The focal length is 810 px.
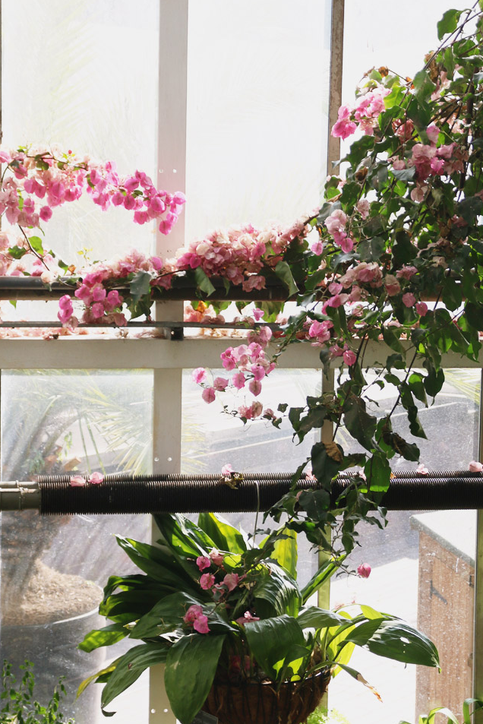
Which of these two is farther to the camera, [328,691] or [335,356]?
[328,691]

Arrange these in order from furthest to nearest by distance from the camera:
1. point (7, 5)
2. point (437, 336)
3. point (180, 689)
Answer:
point (7, 5) → point (180, 689) → point (437, 336)

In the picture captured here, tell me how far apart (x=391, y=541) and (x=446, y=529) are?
0.21 metres

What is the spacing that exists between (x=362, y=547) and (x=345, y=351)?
1437 mm

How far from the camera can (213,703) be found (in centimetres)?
229

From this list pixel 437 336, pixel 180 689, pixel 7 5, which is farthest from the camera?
pixel 7 5

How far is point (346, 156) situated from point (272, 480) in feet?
3.96

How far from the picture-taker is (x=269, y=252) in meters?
2.44

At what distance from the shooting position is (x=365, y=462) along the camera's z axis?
172 cm

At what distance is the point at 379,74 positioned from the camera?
6.23ft

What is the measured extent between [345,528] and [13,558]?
1.44 metres

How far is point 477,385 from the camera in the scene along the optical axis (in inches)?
119

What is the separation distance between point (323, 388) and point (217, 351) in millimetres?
454

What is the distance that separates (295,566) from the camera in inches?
106

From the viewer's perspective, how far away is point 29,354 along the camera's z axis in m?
2.62

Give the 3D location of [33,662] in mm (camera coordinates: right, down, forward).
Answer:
(-701, 1008, 2754)

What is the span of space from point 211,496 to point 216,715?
2.05 ft

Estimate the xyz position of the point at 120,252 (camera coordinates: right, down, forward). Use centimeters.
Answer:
(-41, -37, 277)

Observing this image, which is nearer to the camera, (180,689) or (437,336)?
(437,336)

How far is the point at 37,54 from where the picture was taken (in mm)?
2621

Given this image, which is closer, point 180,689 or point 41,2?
point 180,689

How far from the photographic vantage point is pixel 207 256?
7.95ft

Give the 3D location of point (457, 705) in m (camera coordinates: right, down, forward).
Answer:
(0.79, 1.26, 3.02)
